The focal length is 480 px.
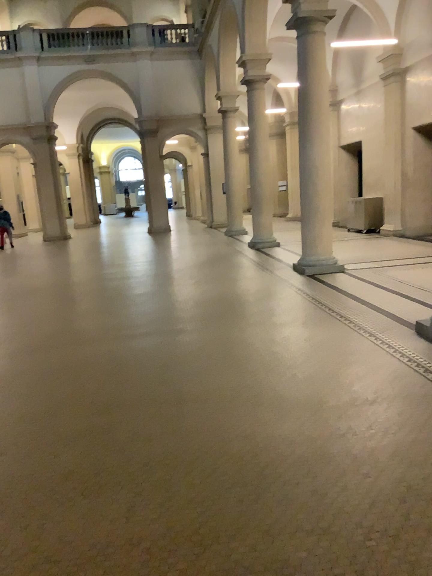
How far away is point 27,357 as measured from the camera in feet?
15.8

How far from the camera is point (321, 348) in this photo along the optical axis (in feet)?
14.8

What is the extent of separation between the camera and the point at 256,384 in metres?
3.84

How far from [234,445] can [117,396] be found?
124cm

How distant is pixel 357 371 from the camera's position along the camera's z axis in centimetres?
394

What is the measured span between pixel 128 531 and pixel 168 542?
218 millimetres

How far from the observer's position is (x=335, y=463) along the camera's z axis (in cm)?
270

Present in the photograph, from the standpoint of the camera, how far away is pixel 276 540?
214cm

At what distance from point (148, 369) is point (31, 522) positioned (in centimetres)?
205

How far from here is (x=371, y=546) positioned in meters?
2.07

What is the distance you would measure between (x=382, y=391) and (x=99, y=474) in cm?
208

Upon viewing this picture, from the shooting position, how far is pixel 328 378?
3.86m

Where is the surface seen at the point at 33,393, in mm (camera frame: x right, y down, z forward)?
(-1493, 923, 3947)

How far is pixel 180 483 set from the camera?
2602 mm

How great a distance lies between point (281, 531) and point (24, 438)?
188 cm

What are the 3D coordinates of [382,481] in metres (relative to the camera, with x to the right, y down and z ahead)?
(0.88, 1.05, 2.51)

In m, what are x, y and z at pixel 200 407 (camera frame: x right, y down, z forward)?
(-0.11, 0.92, 3.51)
